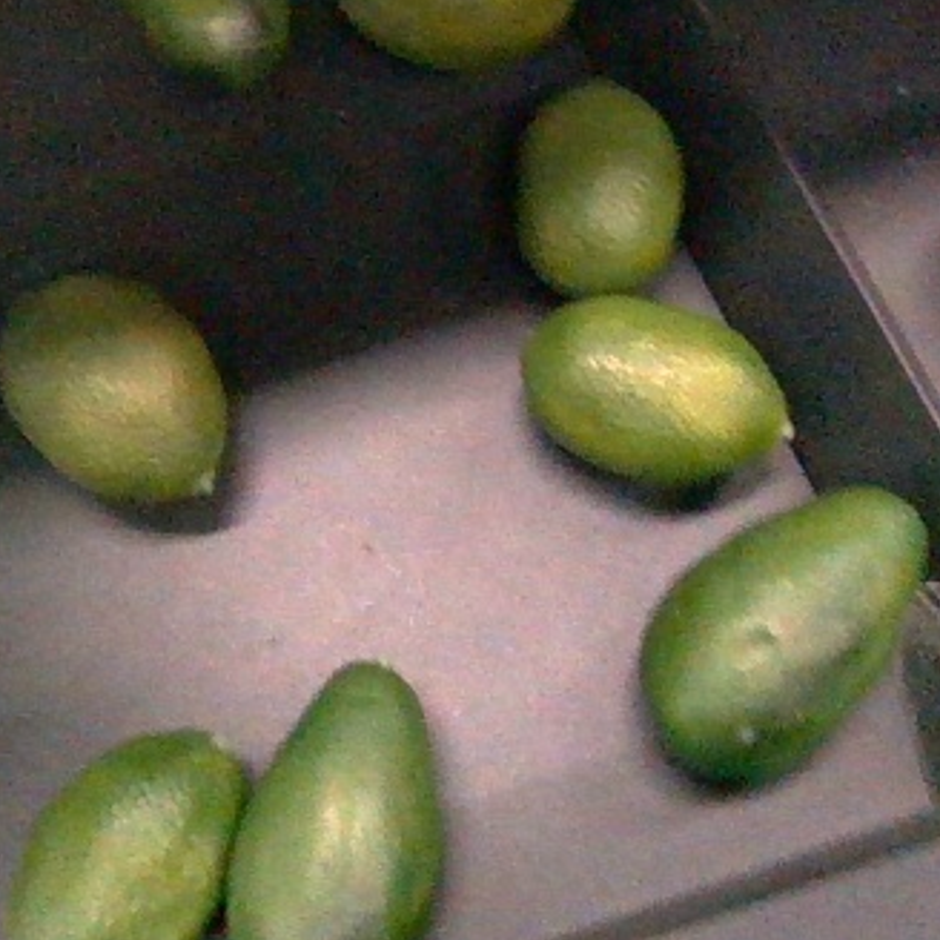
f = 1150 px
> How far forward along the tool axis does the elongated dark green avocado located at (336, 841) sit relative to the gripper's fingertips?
115 mm.
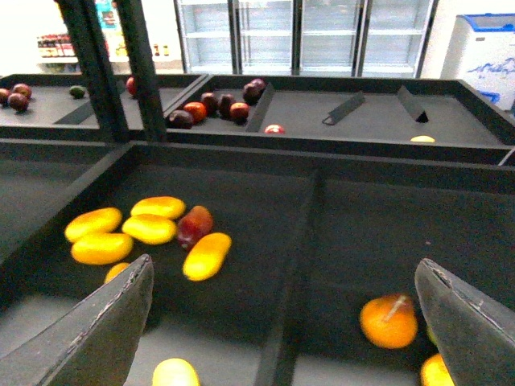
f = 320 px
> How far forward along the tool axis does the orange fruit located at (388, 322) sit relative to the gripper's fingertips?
229 mm.
